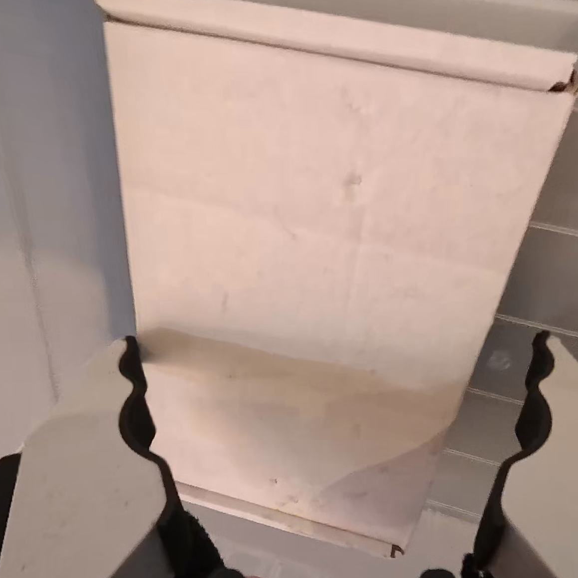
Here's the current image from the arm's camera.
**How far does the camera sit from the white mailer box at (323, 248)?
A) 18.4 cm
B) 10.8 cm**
B

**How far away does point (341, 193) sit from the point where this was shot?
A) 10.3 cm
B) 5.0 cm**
A

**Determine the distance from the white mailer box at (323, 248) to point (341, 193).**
1.4 cm

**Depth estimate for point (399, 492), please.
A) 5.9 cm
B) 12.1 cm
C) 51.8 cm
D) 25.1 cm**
B

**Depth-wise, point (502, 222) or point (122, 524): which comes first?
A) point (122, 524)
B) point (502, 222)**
A

